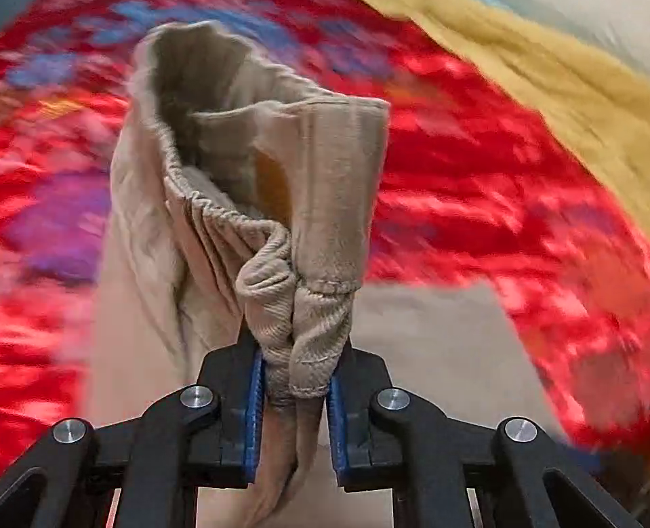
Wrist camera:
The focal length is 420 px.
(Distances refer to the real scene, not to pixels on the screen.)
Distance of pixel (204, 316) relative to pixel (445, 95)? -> 71.7 cm
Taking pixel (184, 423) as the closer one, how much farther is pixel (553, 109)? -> 70.1 cm
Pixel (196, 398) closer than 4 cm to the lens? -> no
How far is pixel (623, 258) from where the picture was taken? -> 44.3 cm
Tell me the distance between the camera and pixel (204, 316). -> 14.3 cm
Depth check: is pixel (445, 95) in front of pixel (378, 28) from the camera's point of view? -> yes
